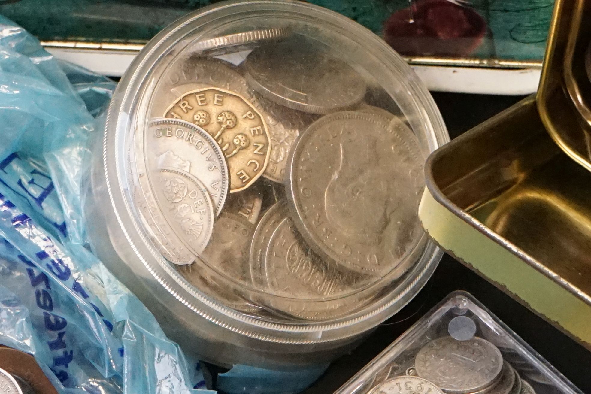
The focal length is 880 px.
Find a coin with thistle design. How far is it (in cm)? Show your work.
Position in the image: (229, 130)
Opposite edges: (194, 91), (263, 171)
Span in pixels = sqrt((263 - 194)^2 + (171 - 91)^2) = 106 px
Actual span ≈ 2.0 cm
Depth = focal length * actual span / span in pixels = 880 * 2.0 / 106 = 16.6 cm
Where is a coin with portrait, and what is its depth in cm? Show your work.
Position in the image: (357, 191)
Opposite edges: (336, 113), (381, 275)
Span in pixels = sqrt((381 - 336)^2 + (275 - 113)^2) = 168 px
Actual span ≈ 3.2 cm
Depth = focal length * actual span / span in pixels = 880 * 3.2 / 168 = 16.8 cm
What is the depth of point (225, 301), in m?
0.153
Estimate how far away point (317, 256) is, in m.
0.164
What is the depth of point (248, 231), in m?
0.164
